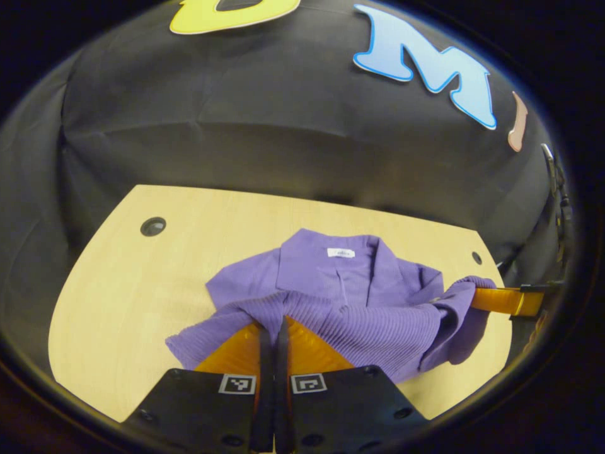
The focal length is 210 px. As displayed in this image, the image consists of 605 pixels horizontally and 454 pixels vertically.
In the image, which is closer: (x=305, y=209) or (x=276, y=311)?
(x=276, y=311)

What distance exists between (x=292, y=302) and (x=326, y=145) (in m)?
0.316

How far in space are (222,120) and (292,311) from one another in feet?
1.220

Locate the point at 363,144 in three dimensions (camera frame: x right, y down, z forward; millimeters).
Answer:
(119, -175, 339)

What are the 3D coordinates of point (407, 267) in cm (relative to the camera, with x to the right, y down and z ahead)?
(20.6, 8.4, 34.6)

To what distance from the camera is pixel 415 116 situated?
0.280 m

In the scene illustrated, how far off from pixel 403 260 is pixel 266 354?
354mm

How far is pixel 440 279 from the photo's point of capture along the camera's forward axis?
0.300 metres

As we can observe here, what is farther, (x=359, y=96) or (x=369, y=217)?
(x=369, y=217)

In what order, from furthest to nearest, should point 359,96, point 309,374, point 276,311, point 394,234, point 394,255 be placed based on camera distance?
point 394,234
point 394,255
point 359,96
point 276,311
point 309,374

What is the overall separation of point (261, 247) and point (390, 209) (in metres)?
0.328

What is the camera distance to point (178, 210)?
1.260 feet

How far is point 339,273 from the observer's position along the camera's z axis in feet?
1.040

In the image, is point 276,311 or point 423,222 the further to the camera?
point 423,222

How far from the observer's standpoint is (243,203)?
0.434 meters

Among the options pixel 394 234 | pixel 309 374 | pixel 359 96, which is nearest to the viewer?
pixel 309 374

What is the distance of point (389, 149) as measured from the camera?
0.343 m

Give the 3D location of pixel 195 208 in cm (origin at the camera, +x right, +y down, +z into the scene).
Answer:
(-23.5, -4.8, 39.7)

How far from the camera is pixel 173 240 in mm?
322

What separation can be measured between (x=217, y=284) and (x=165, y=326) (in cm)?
10.8

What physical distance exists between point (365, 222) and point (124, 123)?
66.4 cm

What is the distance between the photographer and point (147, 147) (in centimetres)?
34.8

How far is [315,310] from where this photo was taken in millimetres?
138
